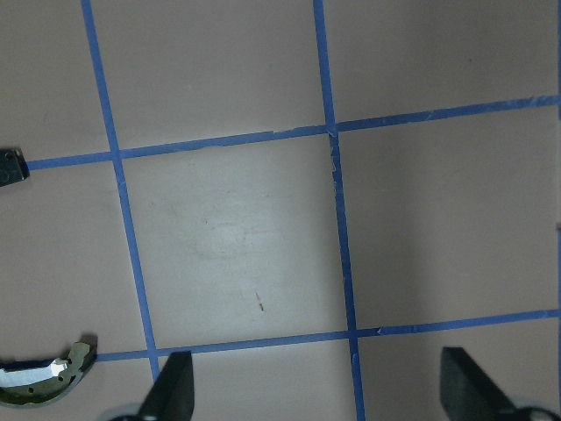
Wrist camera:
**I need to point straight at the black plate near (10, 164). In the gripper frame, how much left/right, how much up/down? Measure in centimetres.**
Move the gripper 31.4 centimetres left and 7.7 centimetres up.

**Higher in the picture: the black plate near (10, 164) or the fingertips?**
The black plate near (10, 164) is higher in the picture.

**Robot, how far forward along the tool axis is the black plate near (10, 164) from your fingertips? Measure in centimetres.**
About 29.3 centimetres along the axis.

